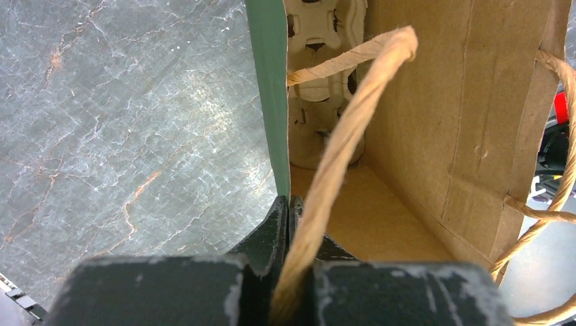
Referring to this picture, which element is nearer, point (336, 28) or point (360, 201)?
point (360, 201)

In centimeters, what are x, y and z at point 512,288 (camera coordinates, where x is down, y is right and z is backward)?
(24.4, 43.1, -57.0)

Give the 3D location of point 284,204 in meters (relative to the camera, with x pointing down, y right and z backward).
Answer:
(0.017, -0.003, -0.128)

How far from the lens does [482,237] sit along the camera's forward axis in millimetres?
183

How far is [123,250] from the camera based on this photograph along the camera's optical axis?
1.434 feet

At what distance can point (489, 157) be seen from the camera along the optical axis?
16.8cm

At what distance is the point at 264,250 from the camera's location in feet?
0.265

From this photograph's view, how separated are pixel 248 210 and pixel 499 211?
32.7cm

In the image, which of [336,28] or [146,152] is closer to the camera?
[336,28]

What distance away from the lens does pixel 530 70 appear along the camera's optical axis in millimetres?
137

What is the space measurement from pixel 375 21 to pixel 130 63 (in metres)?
0.277

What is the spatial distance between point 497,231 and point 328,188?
150 mm

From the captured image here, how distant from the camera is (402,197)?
0.277 metres

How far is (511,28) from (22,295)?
2.242ft

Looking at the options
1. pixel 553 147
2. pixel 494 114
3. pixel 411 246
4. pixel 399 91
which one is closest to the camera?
pixel 494 114

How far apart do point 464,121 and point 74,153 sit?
0.429 metres

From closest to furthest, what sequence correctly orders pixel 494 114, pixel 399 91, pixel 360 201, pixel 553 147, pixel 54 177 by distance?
pixel 494 114
pixel 399 91
pixel 360 201
pixel 54 177
pixel 553 147

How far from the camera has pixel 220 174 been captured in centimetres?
40.6

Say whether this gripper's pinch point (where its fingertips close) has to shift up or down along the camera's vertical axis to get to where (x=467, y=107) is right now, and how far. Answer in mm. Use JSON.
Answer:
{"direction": "up", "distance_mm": 53}

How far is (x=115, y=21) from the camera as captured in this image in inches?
12.52

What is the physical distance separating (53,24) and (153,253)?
1.046 ft

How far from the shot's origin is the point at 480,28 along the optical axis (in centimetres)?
15.9

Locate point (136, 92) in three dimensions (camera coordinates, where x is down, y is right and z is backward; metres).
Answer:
(-0.086, -0.188, -0.350)

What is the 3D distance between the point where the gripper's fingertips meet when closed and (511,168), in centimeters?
12.0

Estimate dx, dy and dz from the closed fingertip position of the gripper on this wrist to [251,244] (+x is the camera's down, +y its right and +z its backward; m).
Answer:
(0.005, -0.010, 0.064)

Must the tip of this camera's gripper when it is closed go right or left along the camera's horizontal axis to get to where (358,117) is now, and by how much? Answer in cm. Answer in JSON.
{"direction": "right", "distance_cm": 1.9}

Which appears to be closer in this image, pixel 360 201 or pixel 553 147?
pixel 360 201
